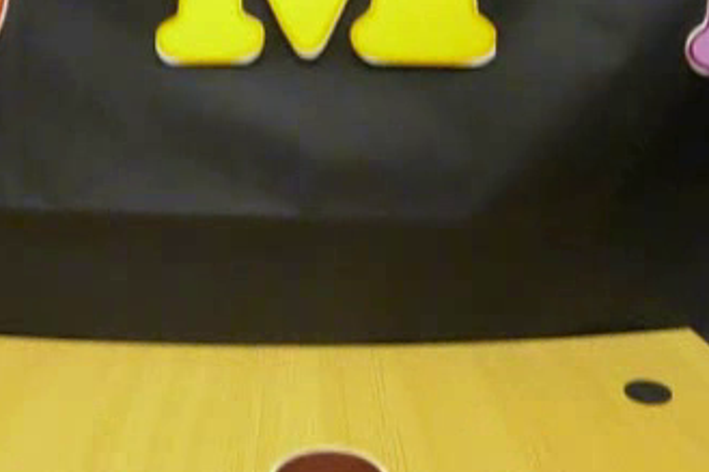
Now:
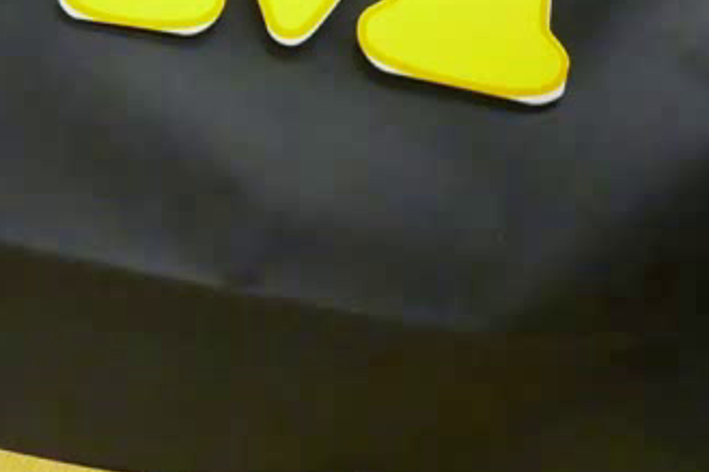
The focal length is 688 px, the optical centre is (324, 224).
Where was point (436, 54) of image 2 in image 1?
[404, 46]
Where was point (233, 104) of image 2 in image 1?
[283, 101]
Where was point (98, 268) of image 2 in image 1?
[222, 215]
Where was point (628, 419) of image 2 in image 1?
[598, 270]
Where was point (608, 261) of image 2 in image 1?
[553, 163]
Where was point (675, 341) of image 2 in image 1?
[621, 212]
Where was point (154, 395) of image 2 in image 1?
[271, 289]
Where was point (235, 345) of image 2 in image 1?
[316, 249]
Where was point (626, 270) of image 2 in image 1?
[568, 167]
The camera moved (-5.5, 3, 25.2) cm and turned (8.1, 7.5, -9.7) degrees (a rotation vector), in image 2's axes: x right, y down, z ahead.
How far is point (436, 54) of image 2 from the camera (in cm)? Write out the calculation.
Match in image 1: (404, 46)
Lens distortion: too large to triangulate
Estimated depth ≈ 41.8 cm
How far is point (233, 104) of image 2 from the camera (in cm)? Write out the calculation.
Match in image 1: (283, 101)
Lens distortion: too large to triangulate
Estimated depth ≈ 41.1 cm
